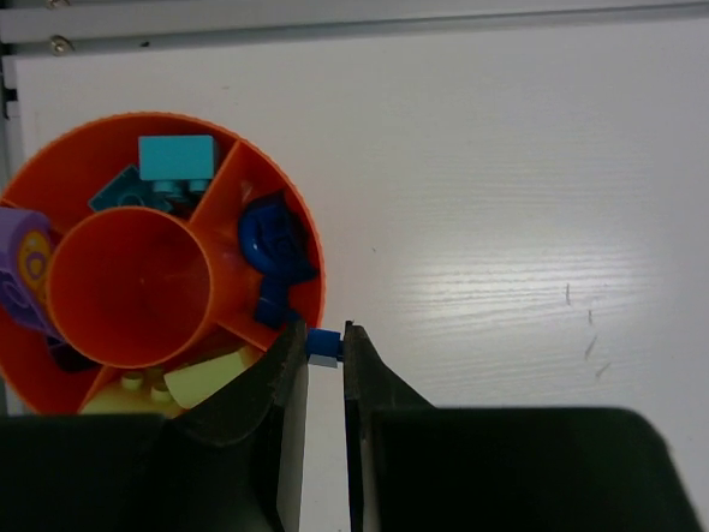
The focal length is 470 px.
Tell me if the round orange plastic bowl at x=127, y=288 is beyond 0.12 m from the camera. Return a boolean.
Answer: true
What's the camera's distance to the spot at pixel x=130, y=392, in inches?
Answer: 8.0 in
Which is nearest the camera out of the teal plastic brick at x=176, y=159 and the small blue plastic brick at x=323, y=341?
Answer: the small blue plastic brick
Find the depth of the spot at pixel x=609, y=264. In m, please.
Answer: 0.312 m
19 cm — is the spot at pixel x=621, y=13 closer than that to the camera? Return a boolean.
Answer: false
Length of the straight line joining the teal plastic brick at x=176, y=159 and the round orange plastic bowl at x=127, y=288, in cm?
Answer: 7.5 cm
